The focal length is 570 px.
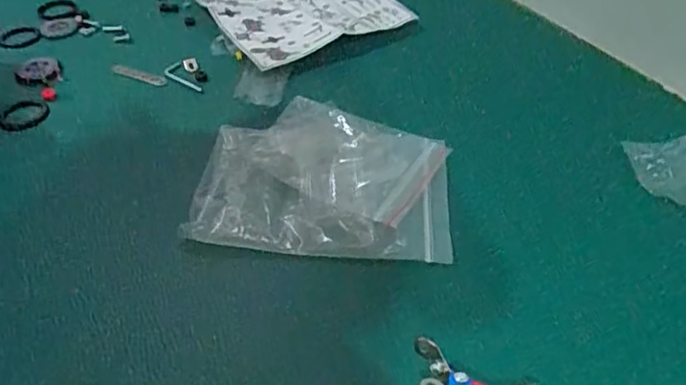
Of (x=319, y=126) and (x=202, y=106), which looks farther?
(x=202, y=106)

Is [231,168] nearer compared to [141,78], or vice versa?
[231,168]

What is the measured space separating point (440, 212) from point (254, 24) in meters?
0.298

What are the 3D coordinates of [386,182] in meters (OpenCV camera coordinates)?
(0.029, -0.006, 0.376)

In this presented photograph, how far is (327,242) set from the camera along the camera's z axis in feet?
1.153

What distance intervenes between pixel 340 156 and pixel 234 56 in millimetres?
183

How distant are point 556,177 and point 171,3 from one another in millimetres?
433

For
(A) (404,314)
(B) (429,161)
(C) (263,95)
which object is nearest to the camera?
(A) (404,314)

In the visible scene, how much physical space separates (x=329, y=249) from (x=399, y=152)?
93 millimetres

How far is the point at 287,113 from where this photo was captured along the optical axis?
427mm

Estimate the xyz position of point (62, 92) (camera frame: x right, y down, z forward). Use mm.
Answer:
(-235, -84, 480)

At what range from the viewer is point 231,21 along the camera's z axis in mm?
558

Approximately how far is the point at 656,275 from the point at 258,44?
36.3 centimetres

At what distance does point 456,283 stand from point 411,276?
0.086 ft

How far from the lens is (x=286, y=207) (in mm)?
372

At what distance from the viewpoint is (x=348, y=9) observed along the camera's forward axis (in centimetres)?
57.3

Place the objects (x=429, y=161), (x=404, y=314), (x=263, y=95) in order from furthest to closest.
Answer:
(x=263, y=95)
(x=429, y=161)
(x=404, y=314)

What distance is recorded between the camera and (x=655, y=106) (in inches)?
17.36

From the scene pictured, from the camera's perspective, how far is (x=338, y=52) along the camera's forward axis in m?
0.498

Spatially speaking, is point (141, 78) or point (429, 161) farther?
point (141, 78)

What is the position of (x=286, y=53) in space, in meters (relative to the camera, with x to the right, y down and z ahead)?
(-0.050, -0.123, 0.505)

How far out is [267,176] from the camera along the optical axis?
38.9cm

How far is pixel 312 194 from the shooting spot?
0.374 metres
